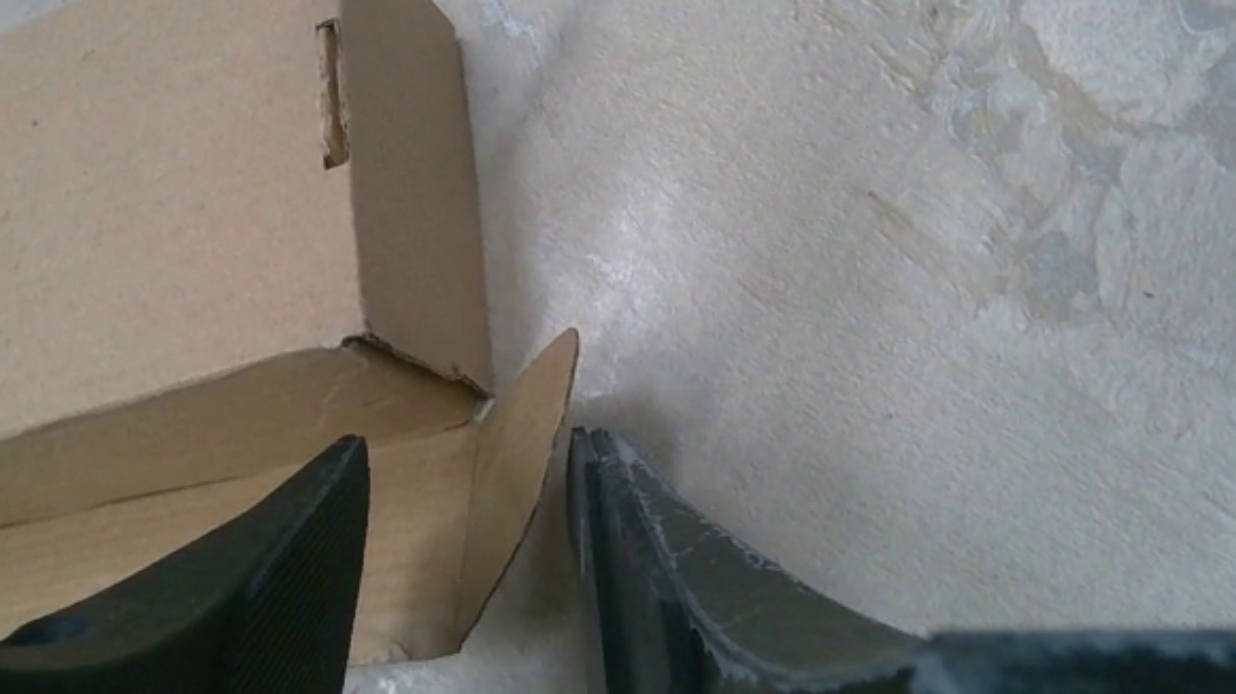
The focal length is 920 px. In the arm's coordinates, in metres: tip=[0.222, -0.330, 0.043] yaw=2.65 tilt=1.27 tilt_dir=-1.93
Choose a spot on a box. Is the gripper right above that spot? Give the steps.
Box: pixel (43, 203)
Where the gripper would land: (503, 456)
Gap right in the picture: about -0.081 m
Gap up in the picture: about 0.048 m
Picture right, in the arm's axes = (cos(yaw), sin(yaw)) = (cos(2.65), sin(2.65)) = (-0.882, 0.472)
Picture up, in the arm's axes = (-sin(yaw), cos(yaw)) = (-0.472, -0.882)
Move = gap right * picture right + gap up * picture up = -0.081 * (-0.882, 0.472) + 0.048 * (-0.472, -0.882) = (0.049, -0.081) m
Goal = tip + move = (0.222, -0.330) + (0.049, -0.081) = (0.271, -0.411) m
Length of the move = sqrt(0.049^2 + (-0.081)^2) = 0.095 m
Lined up (within 0.02 m)? 0.095 >= 0.02, so no
